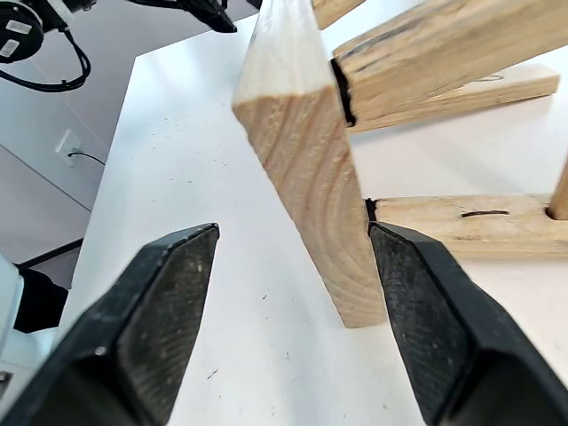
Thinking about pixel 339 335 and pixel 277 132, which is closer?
pixel 277 132

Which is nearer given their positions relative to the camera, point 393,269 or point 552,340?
point 393,269

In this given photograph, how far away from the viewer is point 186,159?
348mm

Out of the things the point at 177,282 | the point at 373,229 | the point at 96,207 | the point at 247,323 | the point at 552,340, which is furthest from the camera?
the point at 96,207

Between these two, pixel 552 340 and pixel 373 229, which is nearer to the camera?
pixel 373 229

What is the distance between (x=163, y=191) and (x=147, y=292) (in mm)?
284

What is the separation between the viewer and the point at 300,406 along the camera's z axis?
0.462 feet

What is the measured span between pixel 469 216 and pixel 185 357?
16.3 centimetres

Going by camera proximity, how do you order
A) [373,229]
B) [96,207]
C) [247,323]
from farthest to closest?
[96,207]
[247,323]
[373,229]

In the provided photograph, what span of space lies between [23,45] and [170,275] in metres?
0.40

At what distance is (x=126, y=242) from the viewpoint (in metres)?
0.27

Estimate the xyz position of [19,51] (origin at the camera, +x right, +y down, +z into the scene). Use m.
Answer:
(-0.296, -0.184, 0.284)

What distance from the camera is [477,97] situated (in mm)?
246

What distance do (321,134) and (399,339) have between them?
0.06 metres

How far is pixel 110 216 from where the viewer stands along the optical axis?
0.30 metres

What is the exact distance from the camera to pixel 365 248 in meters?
0.11

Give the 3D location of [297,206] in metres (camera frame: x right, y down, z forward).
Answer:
(0.003, -0.005, 0.092)

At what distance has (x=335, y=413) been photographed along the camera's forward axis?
0.14 m

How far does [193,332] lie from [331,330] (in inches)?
4.10

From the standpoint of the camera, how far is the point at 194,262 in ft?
0.26

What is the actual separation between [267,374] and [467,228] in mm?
142

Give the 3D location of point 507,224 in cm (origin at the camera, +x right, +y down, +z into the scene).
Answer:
(12.1, 0.2, 15.0)

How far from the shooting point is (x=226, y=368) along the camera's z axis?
0.16m
